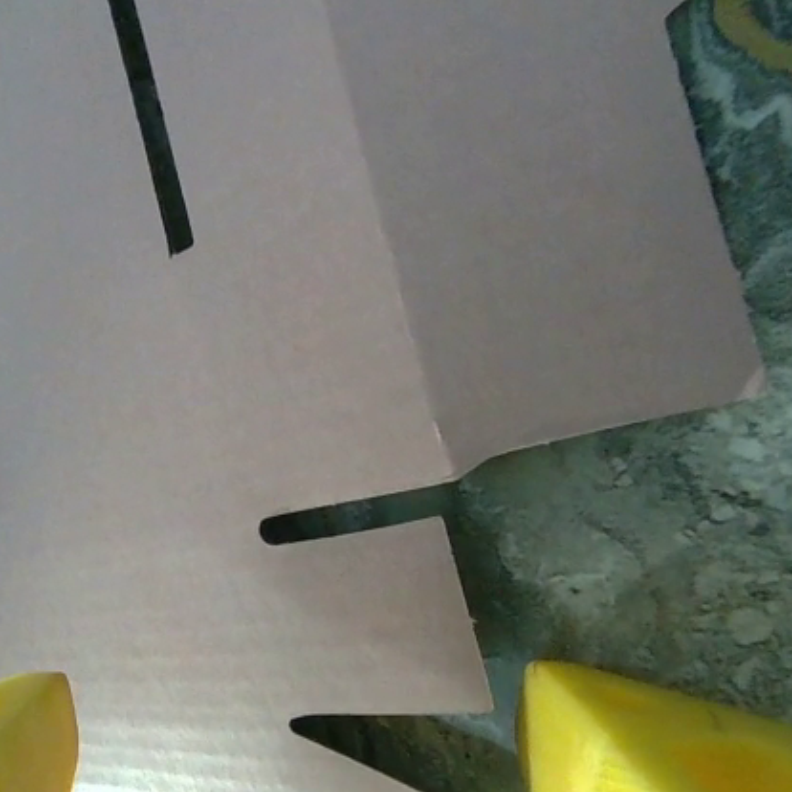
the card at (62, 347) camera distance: 0.140 m.
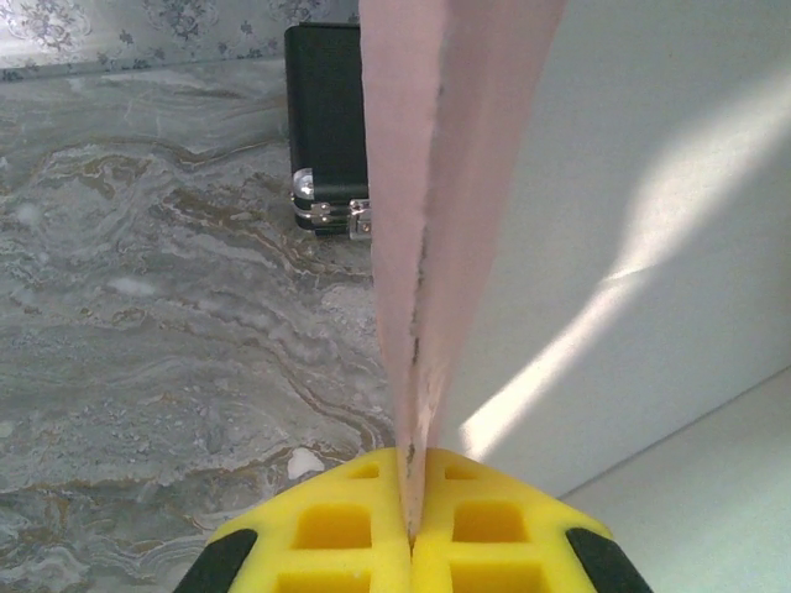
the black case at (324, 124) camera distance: 0.364 m.
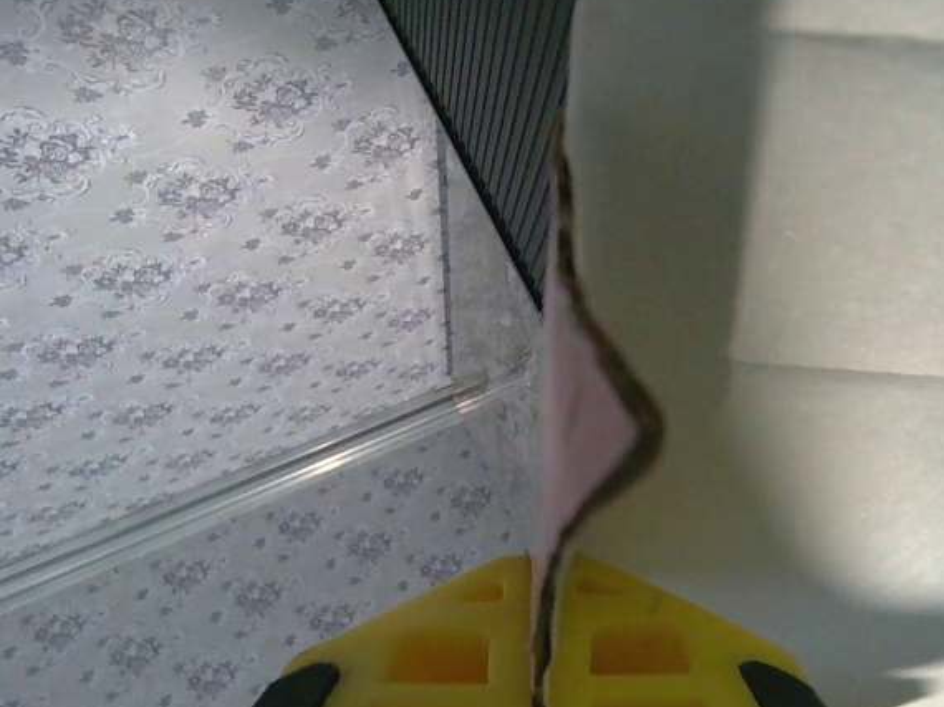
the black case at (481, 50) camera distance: 0.160 m.
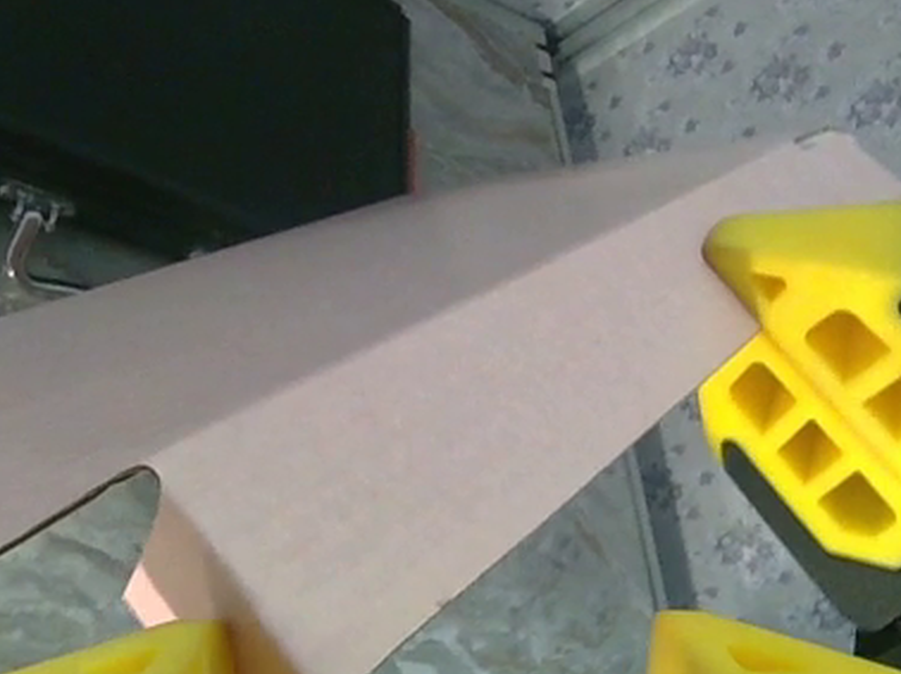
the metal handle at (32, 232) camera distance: 0.419 m.
